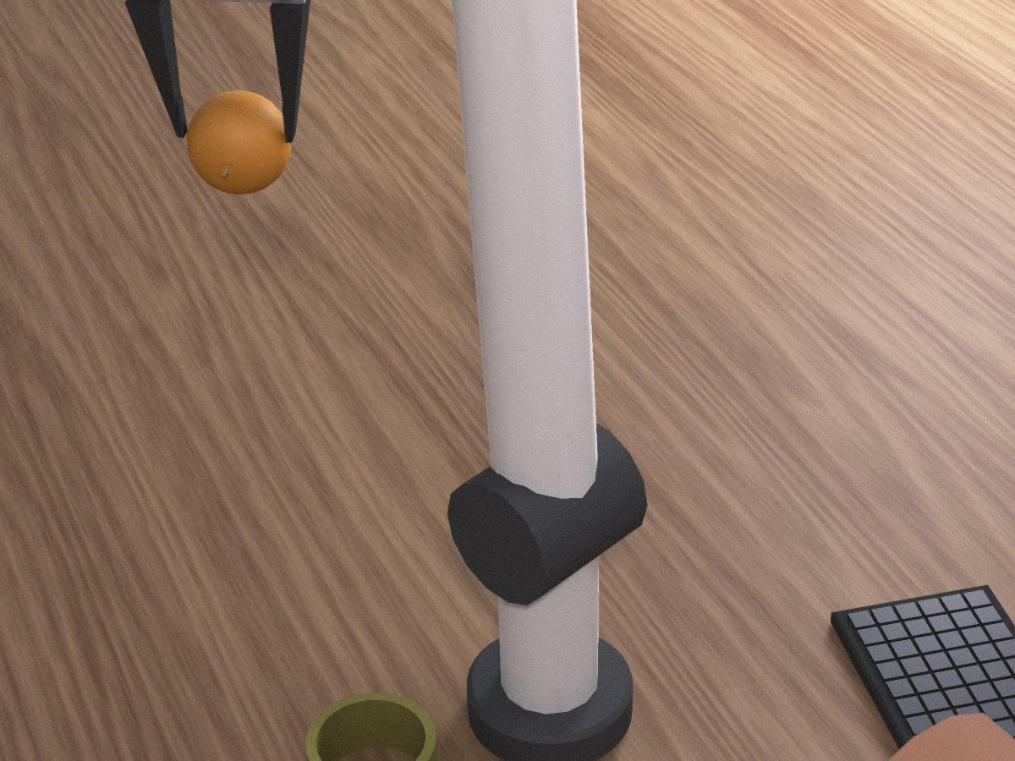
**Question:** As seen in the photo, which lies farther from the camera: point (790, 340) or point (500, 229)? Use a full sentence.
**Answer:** As for point (790, 340) and point (500, 229), the farther away is point (790, 340).

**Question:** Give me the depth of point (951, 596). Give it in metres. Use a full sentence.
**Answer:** Point (951, 596) appears at a camera distance of 1.46 metres.

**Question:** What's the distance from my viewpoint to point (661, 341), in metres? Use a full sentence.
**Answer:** The z-distance from the camera to point (661, 341) is 1.79 metres.

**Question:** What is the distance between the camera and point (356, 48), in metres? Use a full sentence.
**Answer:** The distance between the lens and point (356, 48) is 2.32 metres.

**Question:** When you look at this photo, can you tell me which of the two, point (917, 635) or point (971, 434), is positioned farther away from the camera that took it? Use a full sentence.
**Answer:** Of the two, point (917, 635) and point (971, 434), the farther is point (971, 434).

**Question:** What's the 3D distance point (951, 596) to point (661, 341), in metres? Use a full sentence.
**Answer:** A string stretched from point (951, 596) to point (661, 341) would measure 0.43 metres.

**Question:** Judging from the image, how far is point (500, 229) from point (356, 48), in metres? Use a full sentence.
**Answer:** The 3D distance between point (500, 229) and point (356, 48) comes to 1.24 metres.

